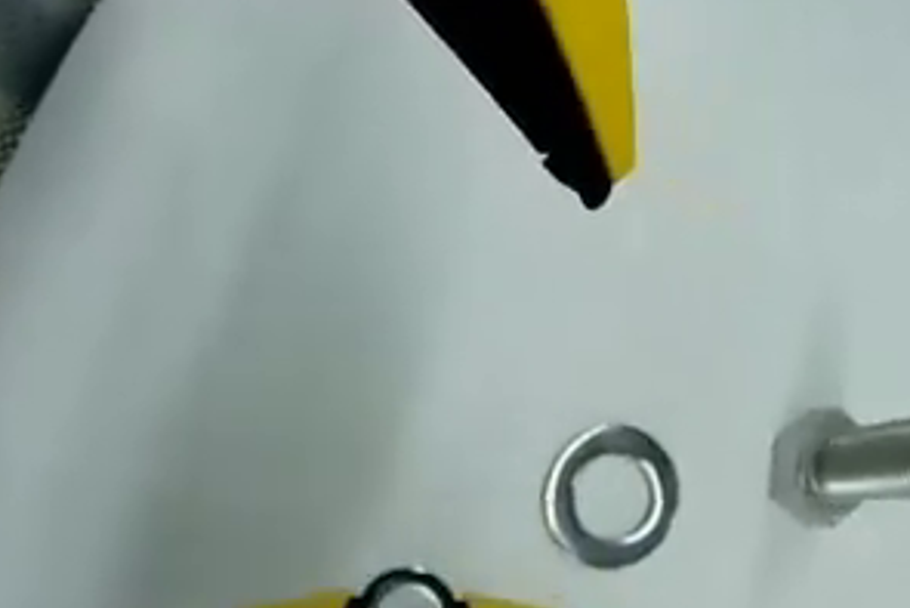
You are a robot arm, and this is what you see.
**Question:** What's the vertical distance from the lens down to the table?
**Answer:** approx. 155 mm

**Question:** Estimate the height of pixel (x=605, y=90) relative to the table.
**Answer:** approx. 102 mm

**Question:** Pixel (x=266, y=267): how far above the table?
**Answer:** approx. 0 mm

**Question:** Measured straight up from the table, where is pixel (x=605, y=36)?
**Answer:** approx. 106 mm

